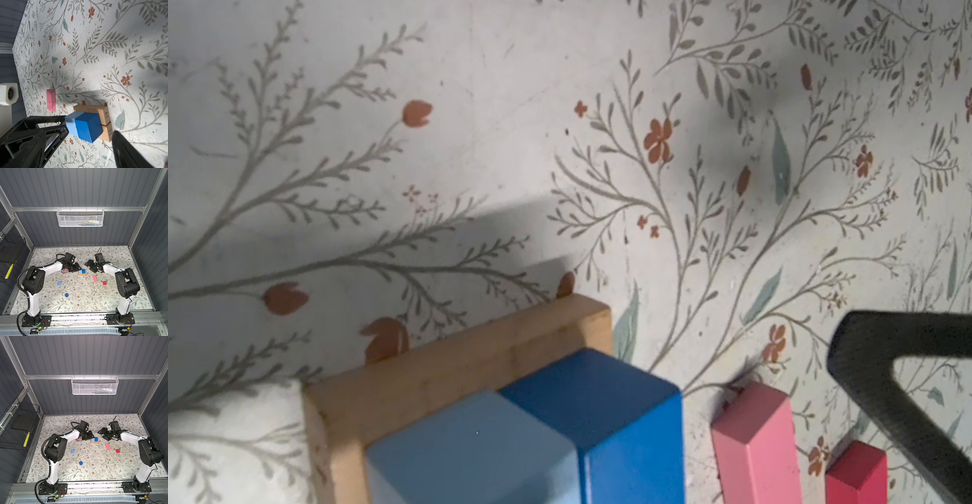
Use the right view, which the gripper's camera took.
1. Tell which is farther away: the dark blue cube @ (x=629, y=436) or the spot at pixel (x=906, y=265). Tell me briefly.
The spot at pixel (x=906, y=265) is the farther one.
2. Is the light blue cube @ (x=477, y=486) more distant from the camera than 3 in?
Yes
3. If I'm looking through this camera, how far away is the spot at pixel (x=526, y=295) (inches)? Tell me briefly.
6.0 in, roughly.
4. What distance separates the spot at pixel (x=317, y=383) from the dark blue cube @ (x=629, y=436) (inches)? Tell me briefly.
About 2.5 in apart.
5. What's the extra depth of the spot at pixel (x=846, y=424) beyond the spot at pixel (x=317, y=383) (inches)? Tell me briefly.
Looks like 7.2 in.
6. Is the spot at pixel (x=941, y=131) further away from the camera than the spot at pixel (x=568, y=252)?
Yes
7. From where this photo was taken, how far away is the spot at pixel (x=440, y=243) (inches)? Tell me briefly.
The camera is 5.2 in from the spot at pixel (x=440, y=243).
